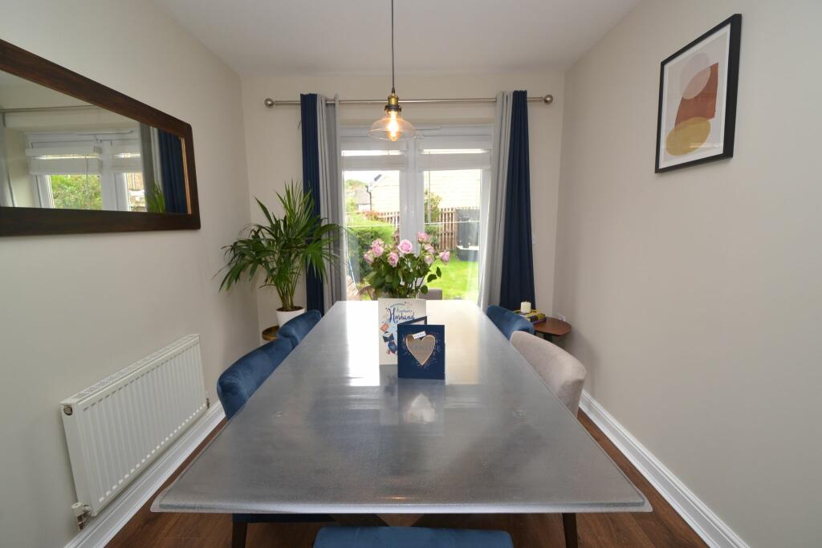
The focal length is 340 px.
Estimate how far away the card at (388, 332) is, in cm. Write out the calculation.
Edges: (396, 298), (396, 364)
Physical size ≈ 25.4 cm
Size in the image = 364 - 298 = 66 px
Distance = focal length * physical size / size in the image = 340 * 25.4 / 66 = 130.8 cm
